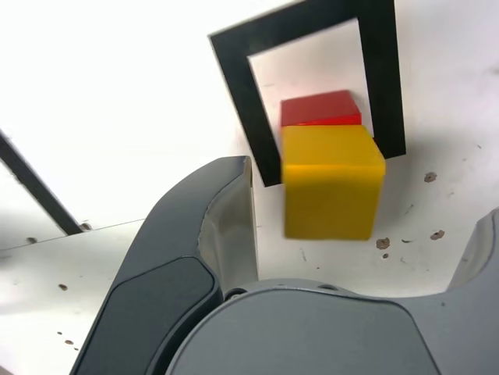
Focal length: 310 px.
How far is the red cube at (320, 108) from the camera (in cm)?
16.9
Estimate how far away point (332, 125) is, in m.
0.150
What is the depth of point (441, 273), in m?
0.255
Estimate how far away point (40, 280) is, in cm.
31.7
